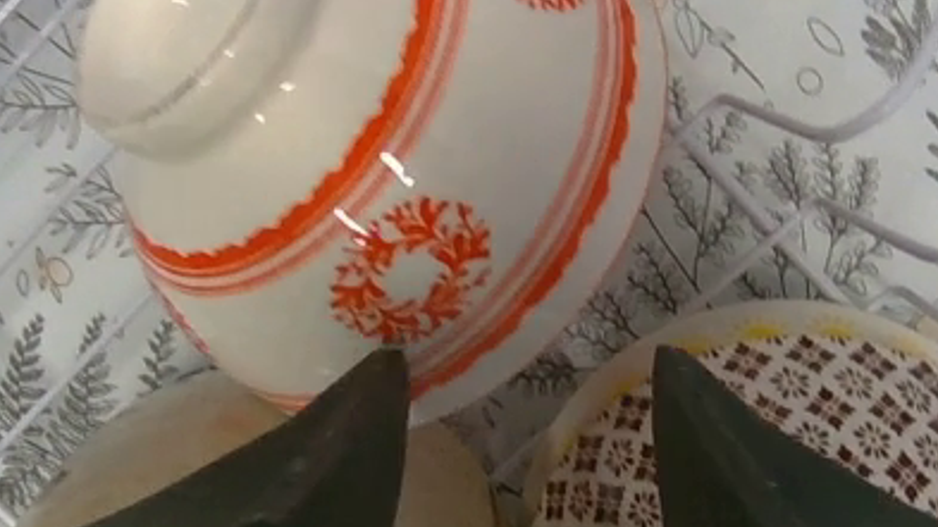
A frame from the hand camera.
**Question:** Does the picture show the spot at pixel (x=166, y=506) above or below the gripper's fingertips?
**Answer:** Below

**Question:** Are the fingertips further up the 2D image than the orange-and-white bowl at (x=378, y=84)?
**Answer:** No

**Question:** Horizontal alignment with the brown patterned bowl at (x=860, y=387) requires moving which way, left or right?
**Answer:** Right

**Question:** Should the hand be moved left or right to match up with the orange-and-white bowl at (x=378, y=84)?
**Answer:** Left

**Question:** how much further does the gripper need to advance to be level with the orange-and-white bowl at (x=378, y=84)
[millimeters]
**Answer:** 26mm

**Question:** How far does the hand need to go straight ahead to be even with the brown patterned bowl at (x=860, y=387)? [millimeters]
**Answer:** 14mm

